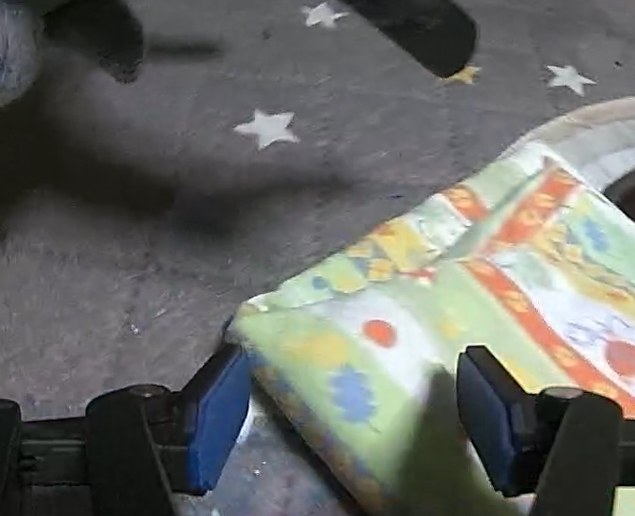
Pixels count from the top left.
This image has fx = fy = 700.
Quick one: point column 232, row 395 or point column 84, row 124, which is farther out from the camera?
point column 84, row 124

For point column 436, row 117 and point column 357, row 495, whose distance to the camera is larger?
point column 436, row 117

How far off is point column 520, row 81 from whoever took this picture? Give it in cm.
about 32.5cm

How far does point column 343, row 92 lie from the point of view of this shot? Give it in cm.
about 29.7cm

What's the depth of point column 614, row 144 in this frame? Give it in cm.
about 30.2cm

